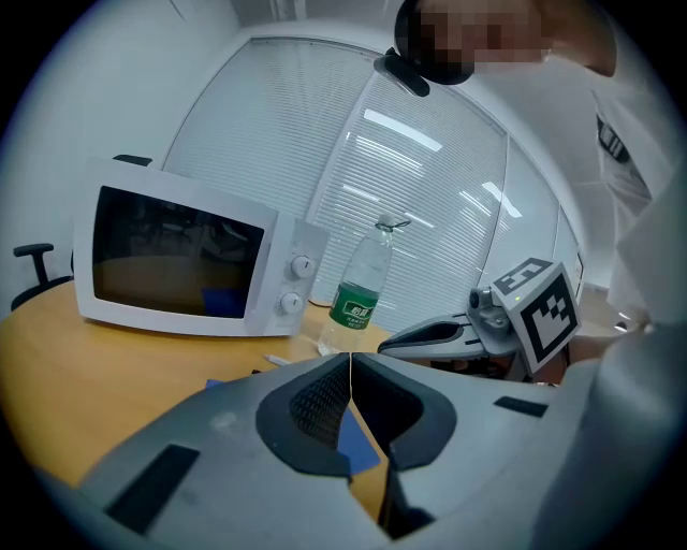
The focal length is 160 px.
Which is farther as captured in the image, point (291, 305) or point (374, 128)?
point (374, 128)

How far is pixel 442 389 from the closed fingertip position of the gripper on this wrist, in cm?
6.5

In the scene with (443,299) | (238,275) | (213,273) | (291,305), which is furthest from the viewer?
(443,299)

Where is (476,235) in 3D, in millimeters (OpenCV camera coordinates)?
(809, -243, 841)

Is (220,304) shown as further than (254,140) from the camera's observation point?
No

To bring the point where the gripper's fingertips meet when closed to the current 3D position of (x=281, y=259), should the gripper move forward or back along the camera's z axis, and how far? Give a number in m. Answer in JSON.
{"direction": "forward", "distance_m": 0.145}

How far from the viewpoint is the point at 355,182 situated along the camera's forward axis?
731 mm

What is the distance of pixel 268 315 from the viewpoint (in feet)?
0.928

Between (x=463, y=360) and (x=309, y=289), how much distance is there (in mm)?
277

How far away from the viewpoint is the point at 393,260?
0.817m

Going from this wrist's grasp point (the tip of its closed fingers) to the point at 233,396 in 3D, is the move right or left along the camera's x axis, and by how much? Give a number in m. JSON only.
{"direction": "left", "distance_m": 0.056}

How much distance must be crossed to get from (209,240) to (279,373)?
0.724 feet

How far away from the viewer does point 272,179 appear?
0.686 meters

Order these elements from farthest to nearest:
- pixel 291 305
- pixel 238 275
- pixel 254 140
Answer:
pixel 254 140 > pixel 291 305 > pixel 238 275

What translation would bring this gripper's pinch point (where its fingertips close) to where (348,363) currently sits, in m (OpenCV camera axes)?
(-0.007, 0.006, -0.010)

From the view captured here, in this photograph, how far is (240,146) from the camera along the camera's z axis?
2.067ft

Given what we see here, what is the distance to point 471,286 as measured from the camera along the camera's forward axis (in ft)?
2.935

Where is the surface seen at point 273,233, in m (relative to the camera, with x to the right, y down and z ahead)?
(-0.116, -0.065, 0.240)

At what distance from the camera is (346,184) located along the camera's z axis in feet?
2.388

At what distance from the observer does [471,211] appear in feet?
2.667

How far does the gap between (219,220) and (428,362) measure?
30.4 cm

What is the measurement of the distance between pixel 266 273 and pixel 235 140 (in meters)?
0.933

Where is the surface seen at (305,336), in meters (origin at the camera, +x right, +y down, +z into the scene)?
(-0.100, 0.153, 0.377)

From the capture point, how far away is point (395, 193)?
2.495 ft

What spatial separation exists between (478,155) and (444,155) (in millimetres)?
307

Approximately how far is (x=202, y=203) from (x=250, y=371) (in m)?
0.259

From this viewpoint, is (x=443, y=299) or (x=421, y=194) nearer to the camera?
(x=421, y=194)
